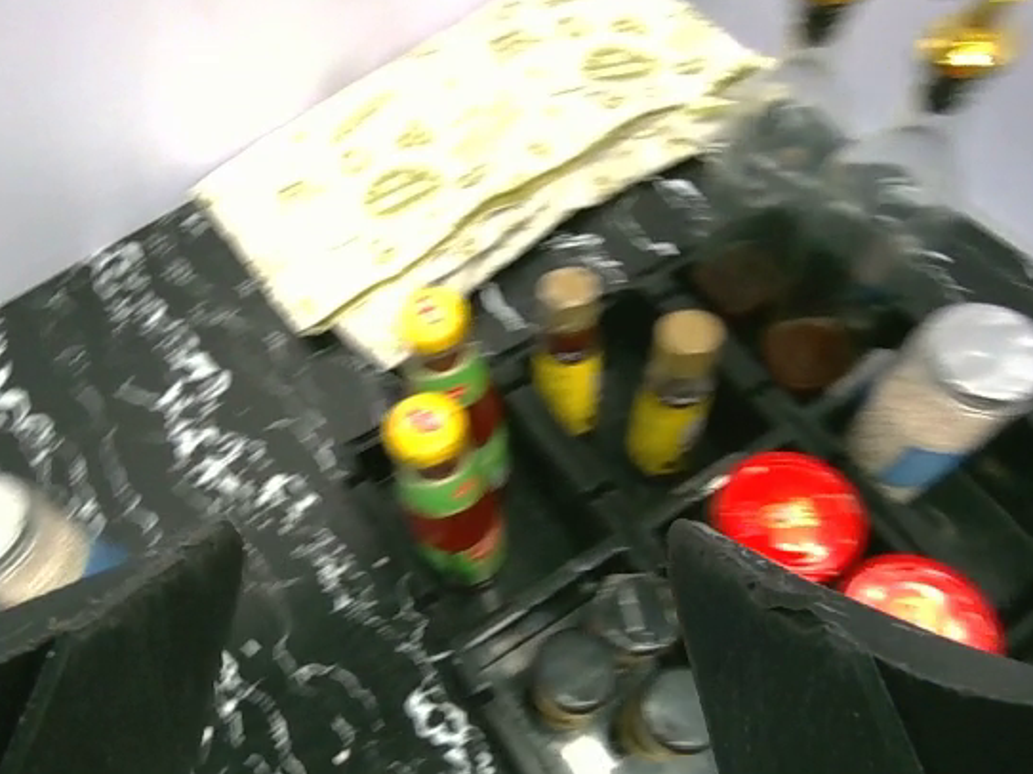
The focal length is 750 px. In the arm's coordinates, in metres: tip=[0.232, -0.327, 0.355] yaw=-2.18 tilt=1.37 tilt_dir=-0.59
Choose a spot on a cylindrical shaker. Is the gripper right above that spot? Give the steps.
Cylindrical shaker: at (978, 365)
Spot straight below the gripper: (504, 729)
Gap right in the image ~ 0.238 m
Gap up in the image ~ 0.154 m
Image right, in the arm's axes = (cos(yaw), sin(yaw)) = (cos(-2.18), sin(-2.18)) = (-0.572, -0.820)
Image up, in the arm's axes = (-sin(yaw), cos(yaw)) = (0.820, -0.572)
Move = gap right * image right + gap up * image up = 0.238 * (-0.572, -0.820) + 0.154 * (0.820, -0.572) = (-0.010, -0.283) m
Goal = tip + move = (0.232, -0.327) + (-0.010, -0.283) = (0.222, -0.610) m
Distance to move = sqrt((-0.010)**2 + (-0.283)**2) = 0.283 m
Lined up (within 0.02 m)? 0.283 >= 0.02, so no
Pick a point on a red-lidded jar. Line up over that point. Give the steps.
Red-lidded jar: at (788, 504)
Spot straight below the gripper: (504, 729)
Gap right in the image ~ 0.138 m
Gap up in the image ~ 0.090 m
Image right, in the arm's axes = (cos(yaw), sin(yaw)) = (cos(-2.18), sin(-2.18)) = (-0.572, -0.820)
Image up, in the arm's axes = (-sin(yaw), cos(yaw)) = (0.820, -0.572)
Move = gap right * image right + gap up * image up = 0.138 * (-0.572, -0.820) + 0.090 * (0.820, -0.572) = (-0.005, -0.165) m
Goal = tip + move = (0.232, -0.327) + (-0.005, -0.165) = (0.227, -0.492) m
Distance to move = sqrt((-0.005)**2 + (-0.165)**2) = 0.165 m
Lined up before the move (within 0.02 m)? 0.165 >= 0.02, so no
